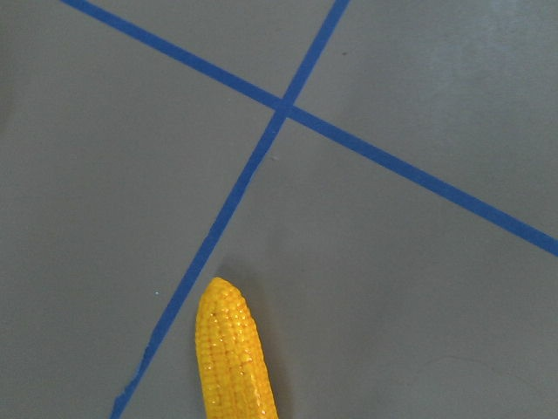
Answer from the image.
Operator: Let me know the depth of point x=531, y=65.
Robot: 10.6 inches
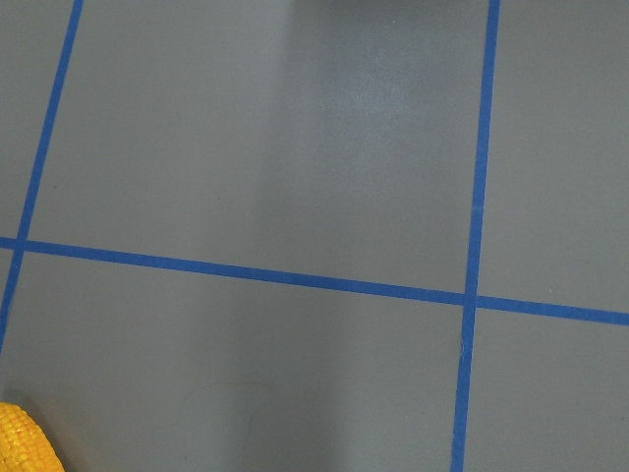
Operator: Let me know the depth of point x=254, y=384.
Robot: 15.0 inches
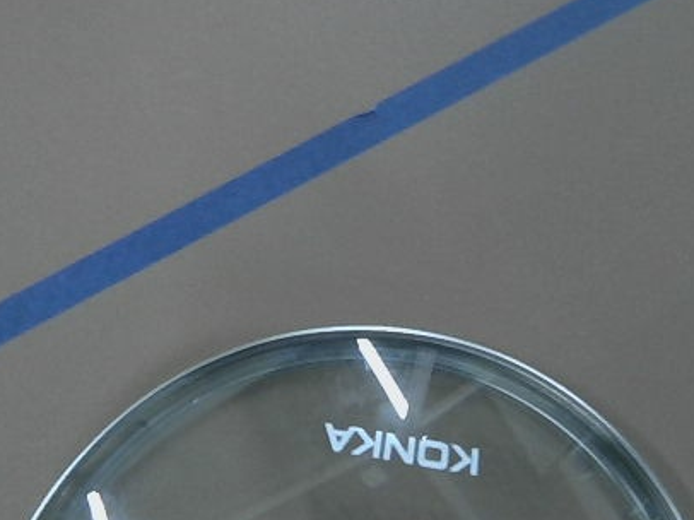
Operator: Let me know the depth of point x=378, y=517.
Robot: 7.7 inches
